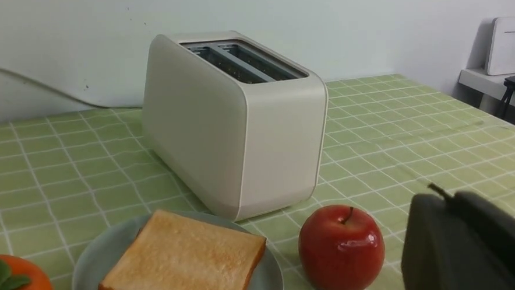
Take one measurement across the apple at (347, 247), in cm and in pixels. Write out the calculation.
True span ≈ 7.9 cm
Opposite edges: (301, 261), (383, 237)
Span in pixels = sqrt((383 - 301)^2 + (261 - 237)^2) = 85 px
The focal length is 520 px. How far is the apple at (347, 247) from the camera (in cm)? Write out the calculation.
Depth = focal length * true span / span in pixels = 520 * 7.9 / 85 = 48.3 cm
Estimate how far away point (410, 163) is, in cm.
79.6
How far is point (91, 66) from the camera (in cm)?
81.0
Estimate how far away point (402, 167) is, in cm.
78.0
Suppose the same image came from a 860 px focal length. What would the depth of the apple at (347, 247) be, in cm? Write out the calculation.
Depth = focal length * true span / span in pixels = 860 * 7.9 / 85 = 79.9 cm
